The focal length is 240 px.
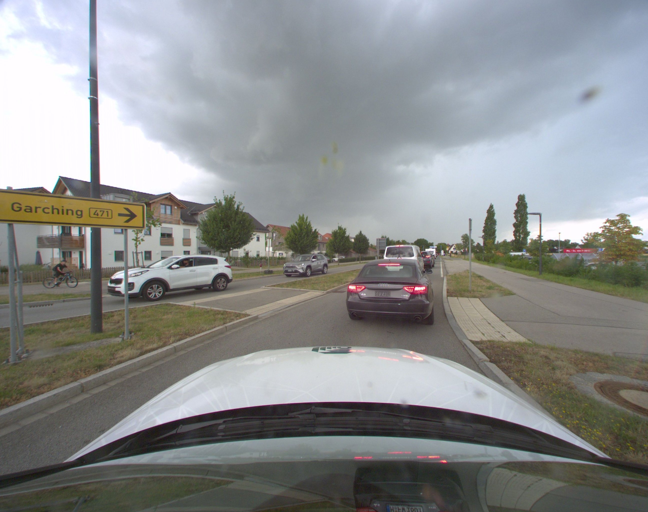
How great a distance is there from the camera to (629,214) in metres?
16.8

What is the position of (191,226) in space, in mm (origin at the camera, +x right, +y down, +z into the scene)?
(-18594, -3750, 32988)

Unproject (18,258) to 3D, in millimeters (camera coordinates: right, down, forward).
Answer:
(-35361, 490, 27689)

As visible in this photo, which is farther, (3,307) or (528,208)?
(528,208)

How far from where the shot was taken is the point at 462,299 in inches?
297

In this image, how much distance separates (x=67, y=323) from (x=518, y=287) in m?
14.1

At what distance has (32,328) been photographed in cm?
489

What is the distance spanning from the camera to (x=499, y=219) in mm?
67015

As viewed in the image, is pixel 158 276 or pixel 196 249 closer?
pixel 158 276

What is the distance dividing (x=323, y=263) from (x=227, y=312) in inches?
526

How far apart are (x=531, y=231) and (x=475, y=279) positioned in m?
69.7

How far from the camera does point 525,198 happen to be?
64936 millimetres

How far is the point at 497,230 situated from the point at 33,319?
82.8 meters

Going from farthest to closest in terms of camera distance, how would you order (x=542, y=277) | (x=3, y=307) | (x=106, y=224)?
(x=542, y=277)
(x=3, y=307)
(x=106, y=224)

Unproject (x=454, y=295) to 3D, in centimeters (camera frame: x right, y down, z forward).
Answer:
(420, 134, 805)

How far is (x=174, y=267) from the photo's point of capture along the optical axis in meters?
9.15

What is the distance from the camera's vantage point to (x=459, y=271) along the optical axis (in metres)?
19.0

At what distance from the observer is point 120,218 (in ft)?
13.5

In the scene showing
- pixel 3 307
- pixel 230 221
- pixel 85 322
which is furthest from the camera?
pixel 230 221

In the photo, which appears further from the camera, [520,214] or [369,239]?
[520,214]

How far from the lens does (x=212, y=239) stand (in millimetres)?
19820

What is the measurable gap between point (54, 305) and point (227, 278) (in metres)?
5.45

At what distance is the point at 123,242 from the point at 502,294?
3316 cm
